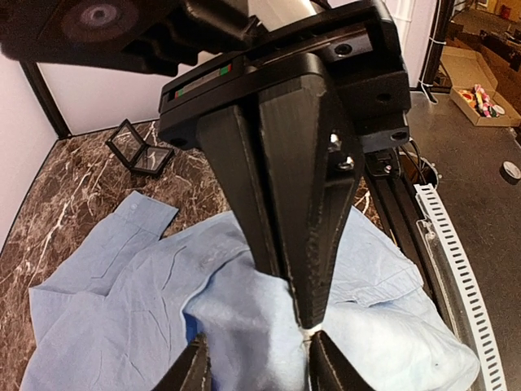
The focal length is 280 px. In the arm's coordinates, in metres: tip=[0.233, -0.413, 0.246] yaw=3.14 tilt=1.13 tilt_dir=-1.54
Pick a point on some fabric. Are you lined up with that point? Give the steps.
Fabric: pixel (120, 309)
Going straight down, the gripper lands at: (260, 344)
Offset right in the image ≈ -0.201 m
Offset up in the image ≈ 0.078 m
Image right, in the arm's axes = (cos(yaw), sin(yaw)) = (cos(3.14), sin(3.14)) = (-1.000, 0.002)
Image up, in the arm's axes = (-sin(yaw), cos(yaw)) = (-0.002, -1.000)
Move = offset right × image right + offset up × image up = -0.201 × (-1.000, 0.002) + 0.078 × (-0.002, -1.000) = (0.201, -0.078) m
New position = tip + move = (0.233, -0.413) + (0.201, -0.078) = (0.434, -0.491) m
Length of the move = √(0.201² + (-0.078)²) = 0.216 m
Lined up (within 0.02 m)? 0.216 ≥ 0.02, so no
